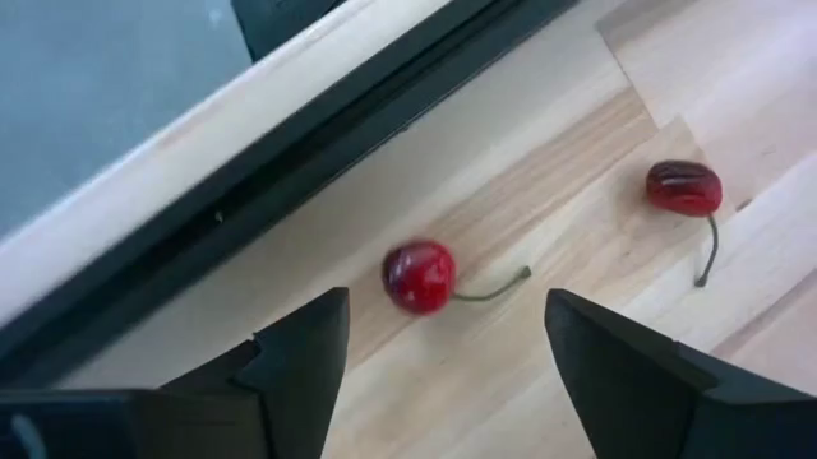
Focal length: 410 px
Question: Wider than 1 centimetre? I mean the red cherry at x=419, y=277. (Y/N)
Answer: Y

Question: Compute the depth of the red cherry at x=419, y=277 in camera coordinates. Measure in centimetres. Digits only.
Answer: 12.6

